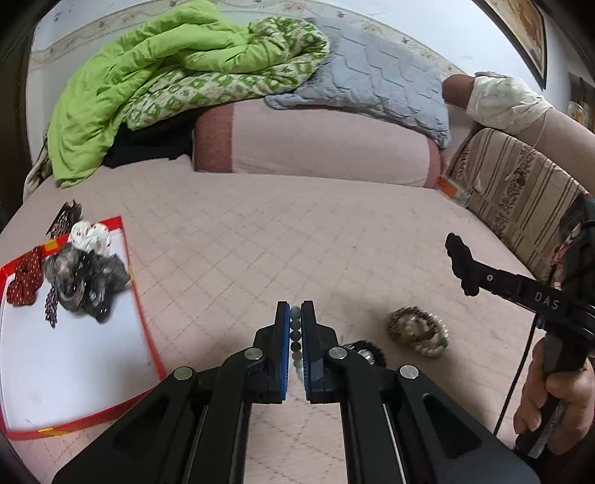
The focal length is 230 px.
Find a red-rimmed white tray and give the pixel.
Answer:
[71,357]

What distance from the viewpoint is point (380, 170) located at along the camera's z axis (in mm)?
618

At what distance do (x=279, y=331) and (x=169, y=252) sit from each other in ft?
0.78

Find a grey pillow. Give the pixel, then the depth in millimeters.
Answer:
(376,82), 506 millimeters

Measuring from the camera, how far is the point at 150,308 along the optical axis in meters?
0.20

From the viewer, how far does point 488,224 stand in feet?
1.85

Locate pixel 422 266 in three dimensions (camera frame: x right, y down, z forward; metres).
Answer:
(0.213, 0.030, 0.342)

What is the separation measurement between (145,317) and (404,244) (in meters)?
0.41

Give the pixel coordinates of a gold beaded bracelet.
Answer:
(417, 331)

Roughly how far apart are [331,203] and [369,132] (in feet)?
0.98

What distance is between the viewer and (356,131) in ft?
1.82

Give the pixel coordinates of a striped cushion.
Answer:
[521,194]

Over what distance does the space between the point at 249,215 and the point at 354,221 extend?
7.36 inches

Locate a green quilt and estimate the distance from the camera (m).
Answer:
[156,82], 0.397 m

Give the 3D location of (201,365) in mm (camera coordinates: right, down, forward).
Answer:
(-84, 103, 172)

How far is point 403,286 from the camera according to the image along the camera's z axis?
30.0 cm

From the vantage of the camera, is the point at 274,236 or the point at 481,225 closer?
the point at 274,236

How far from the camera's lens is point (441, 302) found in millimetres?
285

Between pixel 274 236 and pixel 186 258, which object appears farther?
pixel 274 236

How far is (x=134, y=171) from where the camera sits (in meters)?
0.41

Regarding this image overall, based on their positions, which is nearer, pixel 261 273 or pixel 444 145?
pixel 261 273

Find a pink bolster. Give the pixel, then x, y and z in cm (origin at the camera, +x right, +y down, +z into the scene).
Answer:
[316, 145], at (5.3, -26.3, 54.1)

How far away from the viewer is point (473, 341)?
0.751ft
